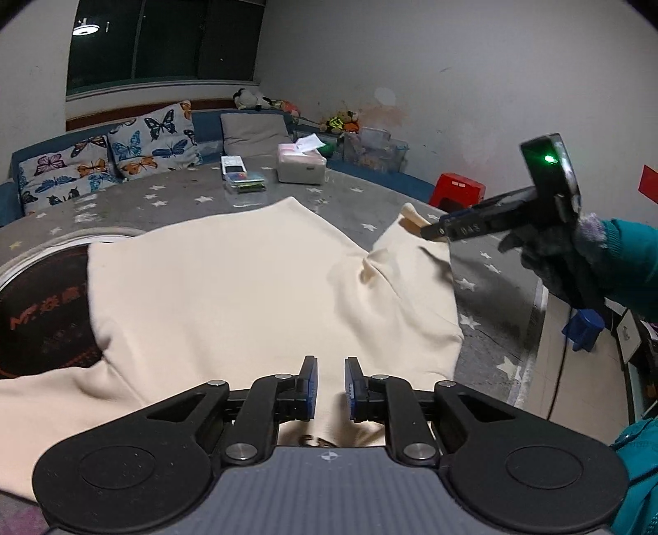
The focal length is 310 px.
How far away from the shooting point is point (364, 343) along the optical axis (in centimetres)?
21.9

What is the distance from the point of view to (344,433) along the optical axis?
155mm

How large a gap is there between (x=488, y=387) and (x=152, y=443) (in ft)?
0.733

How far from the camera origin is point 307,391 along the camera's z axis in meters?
0.105

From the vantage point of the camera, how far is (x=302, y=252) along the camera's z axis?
0.316m

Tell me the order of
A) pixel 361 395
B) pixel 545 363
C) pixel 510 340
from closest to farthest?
1. pixel 361 395
2. pixel 510 340
3. pixel 545 363

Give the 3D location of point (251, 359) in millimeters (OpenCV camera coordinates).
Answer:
(-52, 46, 193)

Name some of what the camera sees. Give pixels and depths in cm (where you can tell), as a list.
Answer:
- tissue box [301, 167]: 52.6 cm
- dark round inset [45, 312]
- small colourful box [242, 177]: 48.2 cm
- red stool [457, 189]: 170.3 cm
- grey star-patterned tabletop [337, 197]: 50.8 cm

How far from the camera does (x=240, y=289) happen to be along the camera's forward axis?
0.828 feet

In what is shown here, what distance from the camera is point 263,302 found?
244 millimetres

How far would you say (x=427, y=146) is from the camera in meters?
2.018

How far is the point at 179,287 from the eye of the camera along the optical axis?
0.798ft

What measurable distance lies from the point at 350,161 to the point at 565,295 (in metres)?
2.143

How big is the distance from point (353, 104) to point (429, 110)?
0.679 m

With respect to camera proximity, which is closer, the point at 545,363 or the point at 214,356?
the point at 214,356

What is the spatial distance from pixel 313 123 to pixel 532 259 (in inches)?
104.81

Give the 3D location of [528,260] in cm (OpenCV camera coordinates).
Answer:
(20.2, -3.0, 26.5)

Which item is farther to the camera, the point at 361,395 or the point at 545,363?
the point at 545,363
